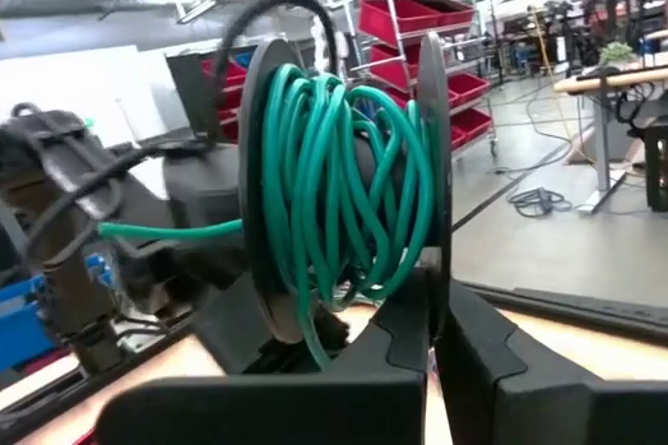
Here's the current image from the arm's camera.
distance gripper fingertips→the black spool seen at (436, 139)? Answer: 42mm
